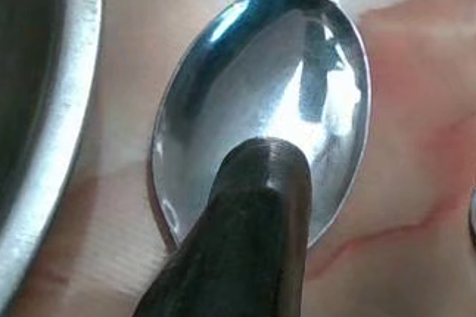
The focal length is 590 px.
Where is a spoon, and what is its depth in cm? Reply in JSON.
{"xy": [277, 95], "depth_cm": 13.2}
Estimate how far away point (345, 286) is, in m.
0.123
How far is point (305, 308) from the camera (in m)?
0.118
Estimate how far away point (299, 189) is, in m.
0.095
